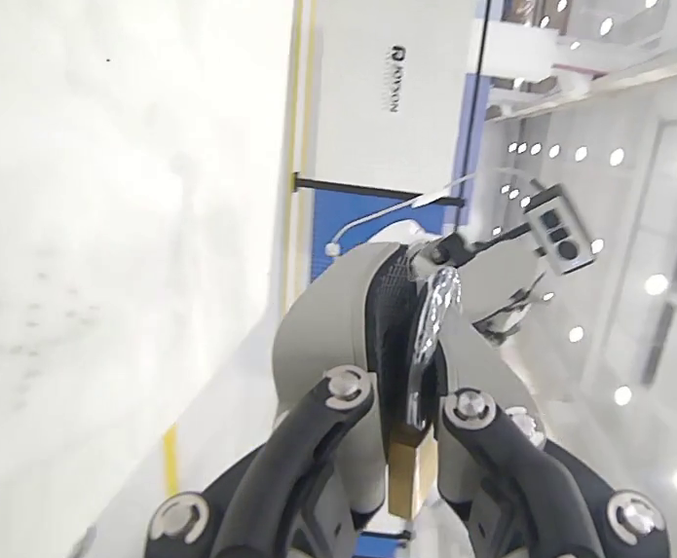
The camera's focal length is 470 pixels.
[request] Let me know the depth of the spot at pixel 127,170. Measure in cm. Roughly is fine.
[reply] About 35 cm from the camera.
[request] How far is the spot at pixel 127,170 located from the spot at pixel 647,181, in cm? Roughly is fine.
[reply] Estimated: 862 cm.
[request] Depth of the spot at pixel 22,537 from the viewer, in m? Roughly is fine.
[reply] That's 0.30 m.
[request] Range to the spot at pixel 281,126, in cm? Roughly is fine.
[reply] 69 cm from the camera.
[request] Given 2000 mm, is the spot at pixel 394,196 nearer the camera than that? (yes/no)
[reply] no
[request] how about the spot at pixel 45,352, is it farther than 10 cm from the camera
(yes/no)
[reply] yes
